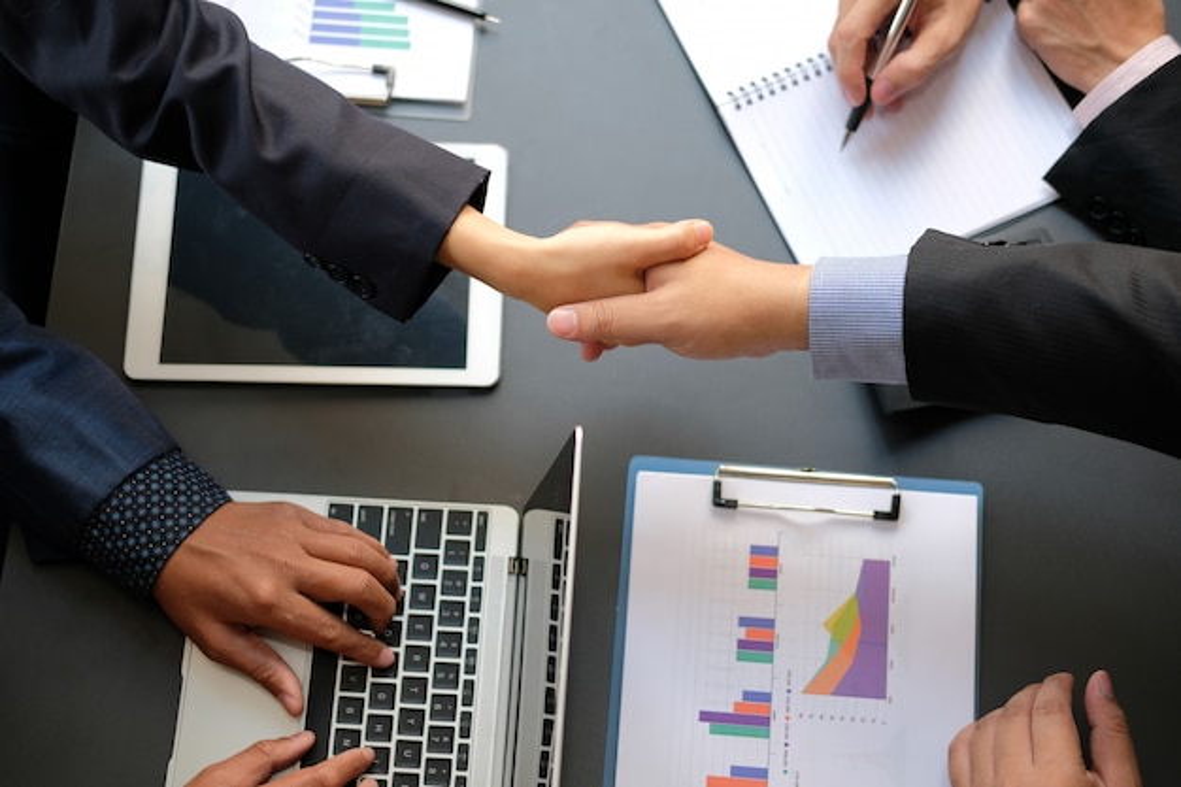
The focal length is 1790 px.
[request] Please tell me the depth of the white tablet @ 289,302 as seen from the camera.
a. 1.164 meters
b. 4.971 meters
c. 2.406 meters
d. 10.272 meters
[reply] a
[request] Please tell me the depth of the black clipboard clip @ 808,480 as seen from the camera.
a. 1.132 meters
b. 3.700 meters
c. 2.047 meters
d. 6.687 meters
[reply] a
[request] Please tell me the depth of point 714,482 as seen from the camera.
a. 3.770 meters
b. 6.871 meters
c. 2.068 meters
d. 1.135 meters
[reply] d
